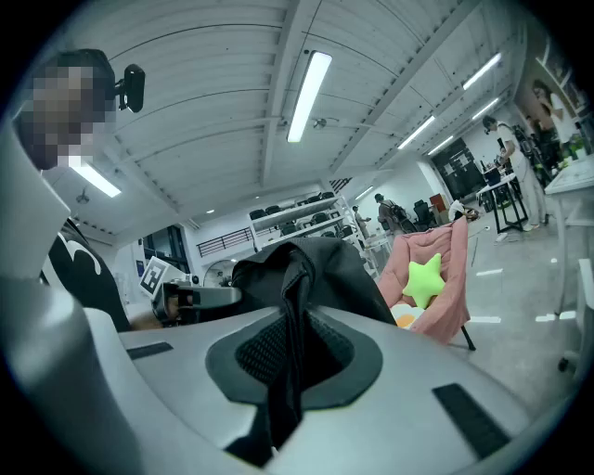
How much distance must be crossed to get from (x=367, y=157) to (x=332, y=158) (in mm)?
1414

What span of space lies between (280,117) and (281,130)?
1.702 feet

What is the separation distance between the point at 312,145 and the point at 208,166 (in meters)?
2.04

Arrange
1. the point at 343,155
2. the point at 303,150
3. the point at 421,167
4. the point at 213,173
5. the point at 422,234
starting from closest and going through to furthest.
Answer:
the point at 422,234
the point at 213,173
the point at 303,150
the point at 343,155
the point at 421,167

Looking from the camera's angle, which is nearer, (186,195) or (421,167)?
(186,195)

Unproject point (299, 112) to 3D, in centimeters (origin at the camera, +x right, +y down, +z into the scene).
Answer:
(1.0, -150.2, 135.9)

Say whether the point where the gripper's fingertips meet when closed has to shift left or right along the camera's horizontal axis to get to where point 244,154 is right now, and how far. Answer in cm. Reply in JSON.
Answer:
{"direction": "left", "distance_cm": 93.8}

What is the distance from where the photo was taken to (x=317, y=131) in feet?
7.36

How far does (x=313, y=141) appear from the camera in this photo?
8.160 feet

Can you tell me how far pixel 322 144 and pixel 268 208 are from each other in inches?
70.77

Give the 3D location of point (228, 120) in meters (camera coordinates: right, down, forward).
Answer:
(-0.925, -1.553, 1.419)

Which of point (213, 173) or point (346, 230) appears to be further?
point (346, 230)

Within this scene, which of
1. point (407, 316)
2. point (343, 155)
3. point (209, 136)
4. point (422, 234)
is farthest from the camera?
point (343, 155)

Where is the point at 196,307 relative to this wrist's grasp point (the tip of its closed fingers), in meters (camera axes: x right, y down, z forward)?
(-0.146, 0.053, 0.062)

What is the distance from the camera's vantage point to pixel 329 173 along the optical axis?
3658mm

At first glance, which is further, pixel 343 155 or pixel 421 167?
pixel 421 167

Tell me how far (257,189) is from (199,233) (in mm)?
6272

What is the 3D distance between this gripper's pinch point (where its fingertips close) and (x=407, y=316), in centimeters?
100.6

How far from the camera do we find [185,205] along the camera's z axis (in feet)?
8.37

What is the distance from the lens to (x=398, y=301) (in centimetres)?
87.2

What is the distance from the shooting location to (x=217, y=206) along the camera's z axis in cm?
282.8

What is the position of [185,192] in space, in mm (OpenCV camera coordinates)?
(-2259, -888, 2270)

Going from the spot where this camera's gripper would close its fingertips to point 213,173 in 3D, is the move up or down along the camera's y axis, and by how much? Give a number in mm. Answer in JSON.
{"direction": "up", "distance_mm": 1222}

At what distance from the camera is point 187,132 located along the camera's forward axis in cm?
126.5

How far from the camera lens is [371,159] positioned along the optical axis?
3.96 metres

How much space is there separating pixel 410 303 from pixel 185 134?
2.96 meters

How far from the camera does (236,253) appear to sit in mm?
7318
